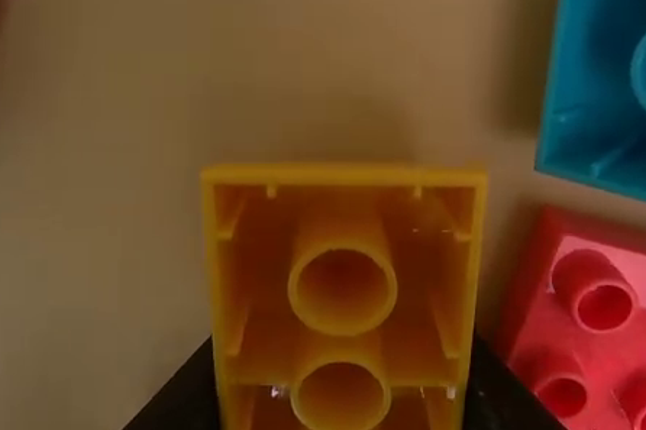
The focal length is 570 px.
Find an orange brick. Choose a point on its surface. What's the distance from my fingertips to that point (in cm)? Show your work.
Where the fingertips would meet: pixel (341, 354), depth ≈ 9.5 cm
Orange brick: pixel (341, 352), depth ≈ 7.0 cm
Forward = object depth - fingertip depth = 7.0 - 9.5 = -2.5 cm
Right of the fingertips ≈ 0.0 cm
Down from the fingertips ≈ -0.9 cm
Distance = √(forward² + right² + down²) = √((-2.5)² + 0.0² + (-0.9)²) = 2.7 cm
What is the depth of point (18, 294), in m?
0.095
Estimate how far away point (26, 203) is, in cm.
9.0
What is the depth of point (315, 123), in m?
0.084
